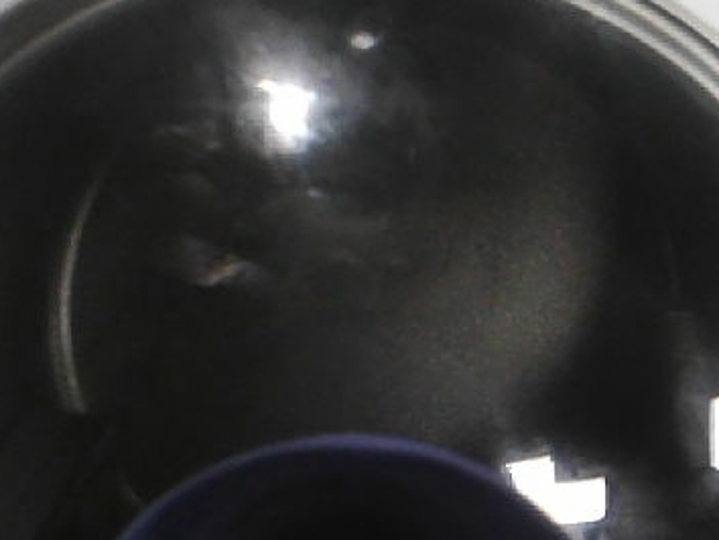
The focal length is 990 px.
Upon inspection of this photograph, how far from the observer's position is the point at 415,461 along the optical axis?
0.099m

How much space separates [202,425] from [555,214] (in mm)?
89

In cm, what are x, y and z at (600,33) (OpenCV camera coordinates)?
(4.3, -4.2, 17.6)

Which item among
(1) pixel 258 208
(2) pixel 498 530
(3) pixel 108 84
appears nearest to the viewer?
(2) pixel 498 530

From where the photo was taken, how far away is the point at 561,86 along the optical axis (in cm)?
19.7

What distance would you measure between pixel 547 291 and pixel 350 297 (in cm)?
4.4

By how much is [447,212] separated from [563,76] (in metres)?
0.039

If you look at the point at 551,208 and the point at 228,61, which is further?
the point at 551,208

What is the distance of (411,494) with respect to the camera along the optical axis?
101mm

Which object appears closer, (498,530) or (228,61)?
(498,530)

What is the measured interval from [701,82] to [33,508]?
0.134 metres

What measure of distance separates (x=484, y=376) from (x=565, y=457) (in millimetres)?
25

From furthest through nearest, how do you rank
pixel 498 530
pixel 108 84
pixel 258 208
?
pixel 258 208
pixel 108 84
pixel 498 530

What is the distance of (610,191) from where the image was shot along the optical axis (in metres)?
0.205

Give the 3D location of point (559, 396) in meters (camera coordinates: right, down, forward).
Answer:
(0.045, 0.028, 0.220)

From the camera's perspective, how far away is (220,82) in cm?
19.3

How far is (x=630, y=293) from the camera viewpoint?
210 mm

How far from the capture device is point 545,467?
0.714 feet

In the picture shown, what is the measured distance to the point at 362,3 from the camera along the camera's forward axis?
0.617 feet

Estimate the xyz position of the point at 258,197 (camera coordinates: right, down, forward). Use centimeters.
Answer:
(-2.0, -1.5, 20.7)

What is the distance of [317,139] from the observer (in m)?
0.203

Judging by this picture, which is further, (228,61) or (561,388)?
(561,388)
